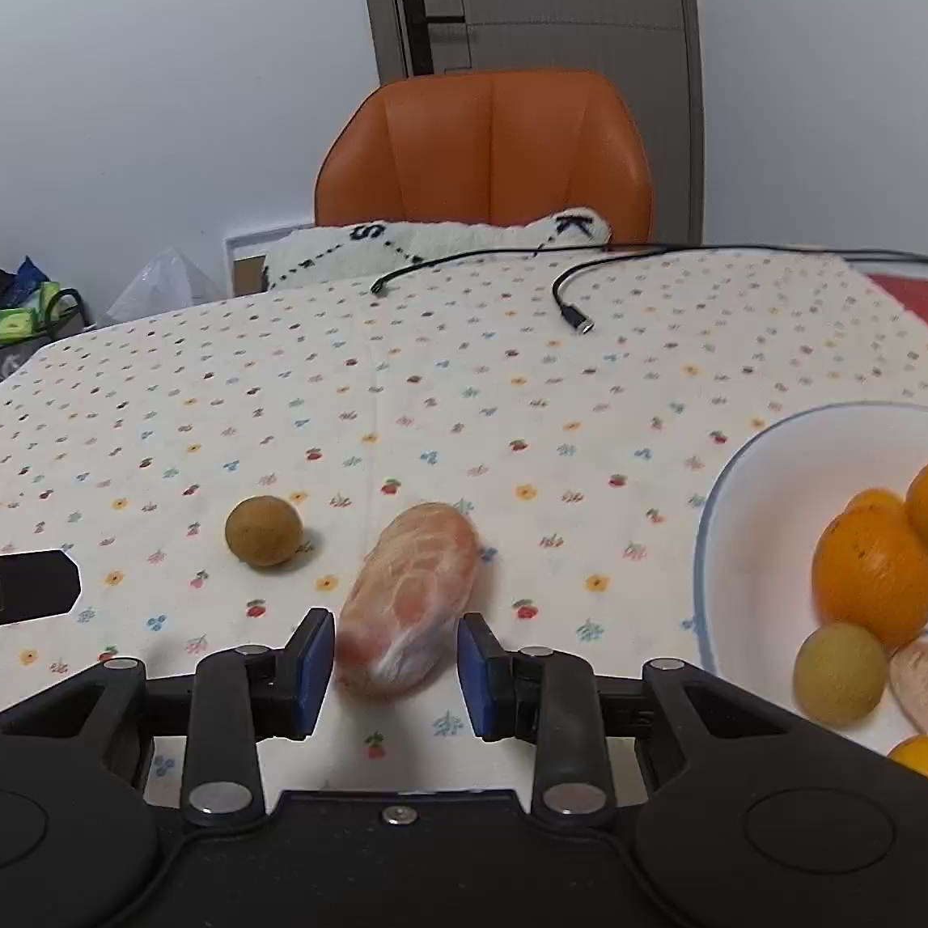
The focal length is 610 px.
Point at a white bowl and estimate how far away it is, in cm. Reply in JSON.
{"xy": [718, 561], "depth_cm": 13.7}
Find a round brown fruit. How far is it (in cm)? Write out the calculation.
Pixel: (263, 530)
Opposite edges: (227, 544), (302, 520)
Apparent size = sqrt((302 - 227)^2 + (544 - 520)^2) = 79 px
True size ≈ 2.8 cm
Distance from the camera = focal length * true size / apparent size = 610 * 2.8 / 79 = 21.6 cm
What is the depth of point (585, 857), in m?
0.048
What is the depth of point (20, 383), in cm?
40.5
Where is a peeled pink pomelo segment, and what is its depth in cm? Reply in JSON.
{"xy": [411, 593], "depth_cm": 14.6}
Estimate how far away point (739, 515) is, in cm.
15.2
